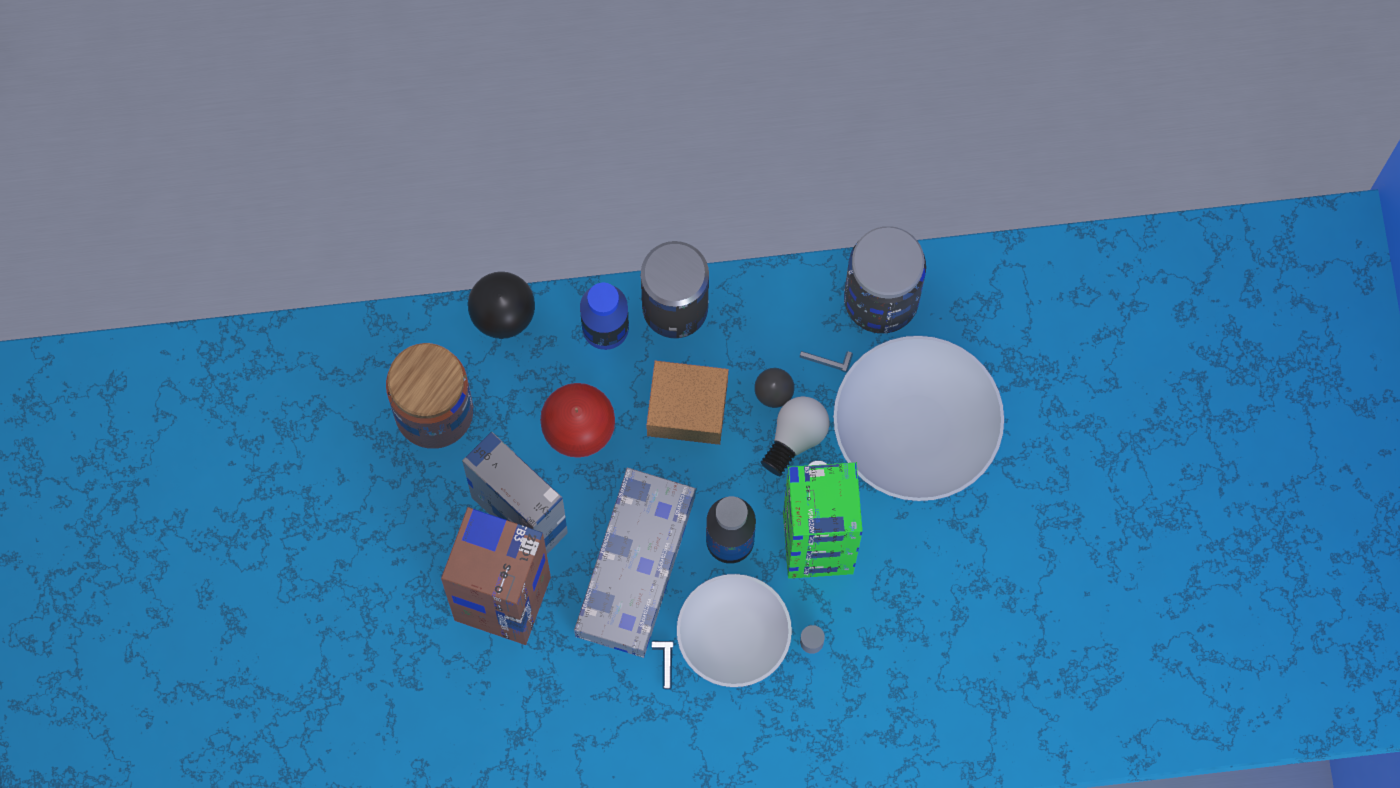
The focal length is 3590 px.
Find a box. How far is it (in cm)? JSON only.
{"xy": [635, 562], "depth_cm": 348.0}
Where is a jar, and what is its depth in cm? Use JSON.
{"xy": [429, 395], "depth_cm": 343.1}
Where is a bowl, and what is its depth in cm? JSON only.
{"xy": [734, 630], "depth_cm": 349.6}
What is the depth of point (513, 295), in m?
3.52
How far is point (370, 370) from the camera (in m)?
3.57
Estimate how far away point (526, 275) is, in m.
4.34
